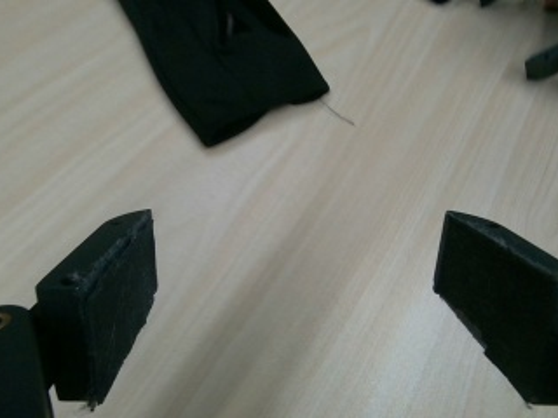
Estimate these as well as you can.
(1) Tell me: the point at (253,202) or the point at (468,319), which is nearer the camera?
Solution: the point at (468,319)
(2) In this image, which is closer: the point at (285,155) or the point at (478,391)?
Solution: the point at (478,391)
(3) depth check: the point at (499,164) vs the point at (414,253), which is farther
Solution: the point at (499,164)
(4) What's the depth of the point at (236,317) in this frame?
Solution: about 180 millimeters
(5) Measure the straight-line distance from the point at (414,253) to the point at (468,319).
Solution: about 124 millimeters
